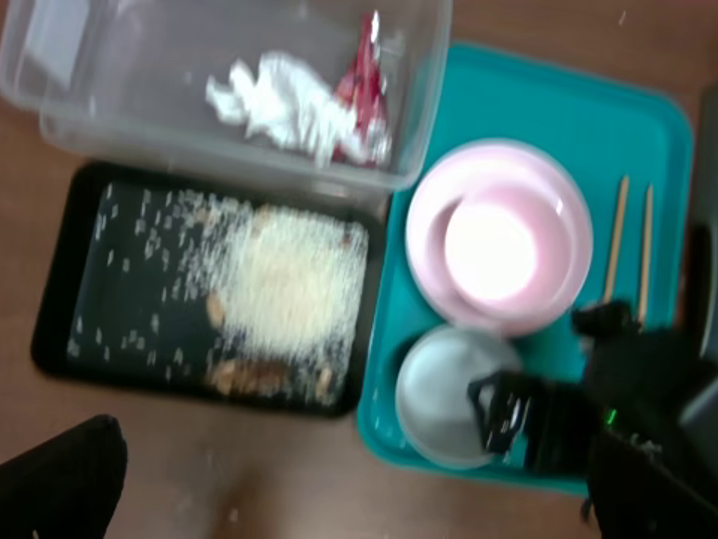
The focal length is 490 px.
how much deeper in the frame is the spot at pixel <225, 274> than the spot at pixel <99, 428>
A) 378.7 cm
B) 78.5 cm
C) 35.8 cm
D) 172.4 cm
C) 35.8 cm

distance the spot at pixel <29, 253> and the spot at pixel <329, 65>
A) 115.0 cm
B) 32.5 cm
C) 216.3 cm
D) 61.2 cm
B) 32.5 cm

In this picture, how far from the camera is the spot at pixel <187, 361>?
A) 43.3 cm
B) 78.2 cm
A) 43.3 cm

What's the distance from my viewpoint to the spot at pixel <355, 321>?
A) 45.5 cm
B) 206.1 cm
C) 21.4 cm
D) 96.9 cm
A) 45.5 cm

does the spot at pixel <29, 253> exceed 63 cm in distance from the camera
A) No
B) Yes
A) No

